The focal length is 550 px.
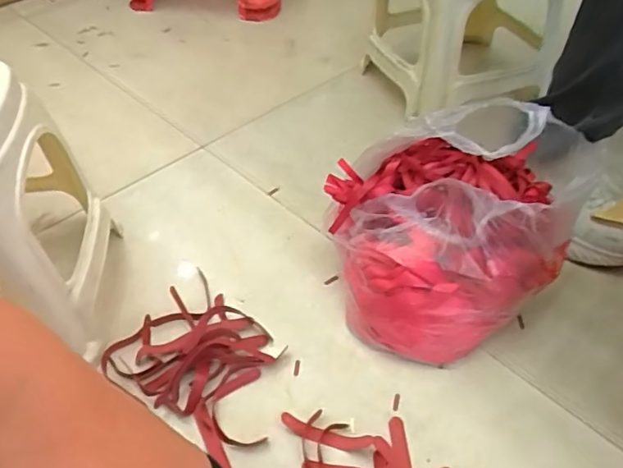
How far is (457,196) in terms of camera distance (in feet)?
1.91

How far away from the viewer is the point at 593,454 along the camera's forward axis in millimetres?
551

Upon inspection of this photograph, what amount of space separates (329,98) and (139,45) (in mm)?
486

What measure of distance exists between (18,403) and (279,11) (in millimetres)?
1187

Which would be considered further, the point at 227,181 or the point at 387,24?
the point at 387,24

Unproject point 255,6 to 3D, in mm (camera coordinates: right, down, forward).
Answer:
(-128, -517, 1240)

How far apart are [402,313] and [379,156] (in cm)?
19.1

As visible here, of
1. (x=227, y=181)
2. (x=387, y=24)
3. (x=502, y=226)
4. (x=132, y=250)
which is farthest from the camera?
(x=387, y=24)

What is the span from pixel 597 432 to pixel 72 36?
1304mm

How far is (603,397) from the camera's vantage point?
0.60 m

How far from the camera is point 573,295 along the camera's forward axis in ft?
2.26

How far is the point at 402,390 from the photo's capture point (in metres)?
0.61

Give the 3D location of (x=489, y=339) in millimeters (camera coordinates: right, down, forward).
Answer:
(210, 124, 643)

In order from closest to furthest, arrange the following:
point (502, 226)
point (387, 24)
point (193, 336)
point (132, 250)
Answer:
point (502, 226), point (193, 336), point (132, 250), point (387, 24)

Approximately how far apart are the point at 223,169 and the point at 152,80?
1.047 feet

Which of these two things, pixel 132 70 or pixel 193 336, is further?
pixel 132 70

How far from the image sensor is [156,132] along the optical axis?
1.00m

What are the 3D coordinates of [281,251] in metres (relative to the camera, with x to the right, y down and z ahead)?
(-0.042, 0.025, 0.772)

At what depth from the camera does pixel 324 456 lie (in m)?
0.57

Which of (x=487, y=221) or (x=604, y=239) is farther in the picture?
(x=604, y=239)

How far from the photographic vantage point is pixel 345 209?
656mm

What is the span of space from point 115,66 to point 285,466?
3.015 ft

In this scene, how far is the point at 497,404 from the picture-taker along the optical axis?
595 mm
